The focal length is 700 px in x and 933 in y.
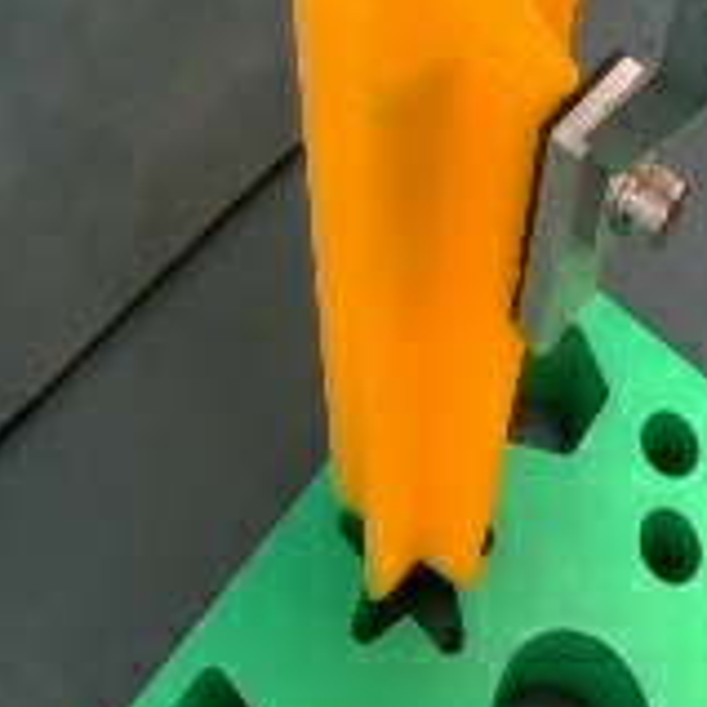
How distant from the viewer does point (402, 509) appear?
0.637 ft

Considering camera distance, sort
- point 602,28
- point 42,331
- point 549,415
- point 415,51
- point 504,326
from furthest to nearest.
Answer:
1. point 602,28
2. point 42,331
3. point 549,415
4. point 504,326
5. point 415,51

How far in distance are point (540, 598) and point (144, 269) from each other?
240mm

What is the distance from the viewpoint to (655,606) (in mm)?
233

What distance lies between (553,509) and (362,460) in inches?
3.63

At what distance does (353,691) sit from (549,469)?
0.094m

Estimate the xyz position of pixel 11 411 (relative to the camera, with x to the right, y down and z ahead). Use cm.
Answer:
(-16.3, 2.1, 34.4)

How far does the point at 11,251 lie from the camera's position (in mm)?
341

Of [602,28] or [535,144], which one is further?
[602,28]

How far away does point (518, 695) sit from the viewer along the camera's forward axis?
27.0 cm

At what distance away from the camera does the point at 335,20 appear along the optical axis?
0.123 metres

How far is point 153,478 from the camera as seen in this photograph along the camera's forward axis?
1.084 feet

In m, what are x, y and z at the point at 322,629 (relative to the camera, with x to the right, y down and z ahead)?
(-0.010, 0.071, 0.241)

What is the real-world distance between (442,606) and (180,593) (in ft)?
0.370

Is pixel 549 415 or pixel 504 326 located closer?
pixel 504 326

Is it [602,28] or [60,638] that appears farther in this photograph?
[602,28]

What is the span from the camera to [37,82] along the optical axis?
1.125ft

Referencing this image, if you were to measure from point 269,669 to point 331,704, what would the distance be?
2.3 cm

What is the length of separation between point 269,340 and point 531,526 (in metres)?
0.162

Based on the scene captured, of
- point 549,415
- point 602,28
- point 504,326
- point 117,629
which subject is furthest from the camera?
point 602,28

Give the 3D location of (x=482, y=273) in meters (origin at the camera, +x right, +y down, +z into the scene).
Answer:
(0.026, -0.012, 0.138)

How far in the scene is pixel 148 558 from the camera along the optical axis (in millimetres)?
313

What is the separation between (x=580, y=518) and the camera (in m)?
0.249
